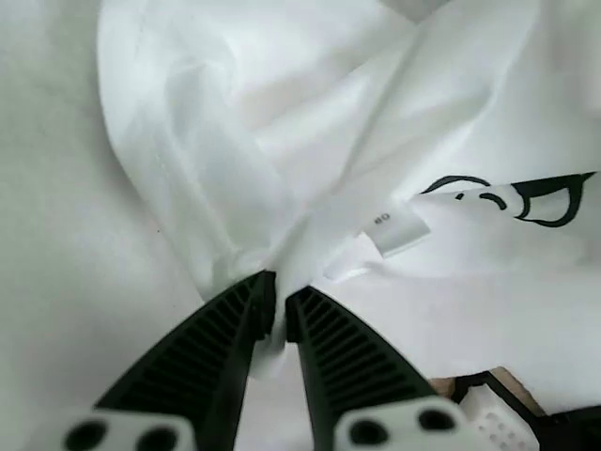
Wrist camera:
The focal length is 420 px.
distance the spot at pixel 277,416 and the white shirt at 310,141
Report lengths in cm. From the spot at pixel 277,416 to the white shirt at 310,141 it is 16.2 centimeters.
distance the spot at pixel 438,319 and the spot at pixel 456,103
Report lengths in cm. From the spot at pixel 438,319 to the spot at pixel 456,103 it is 10.8 centimeters.
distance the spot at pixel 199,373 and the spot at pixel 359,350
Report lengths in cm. From the spot at pixel 199,373 to the spot at pixel 359,350 it is 3.6 centimeters.
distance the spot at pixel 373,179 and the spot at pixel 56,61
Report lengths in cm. From the spot at pixel 373,179 to the spot at pixel 56,61 it is 12.1 centimeters.
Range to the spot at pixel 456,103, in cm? In this image, the depth of the spot at pixel 456,103 is roughly 15.2 centimeters.
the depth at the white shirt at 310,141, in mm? The white shirt at 310,141 has a depth from the camera of 158 millimeters.
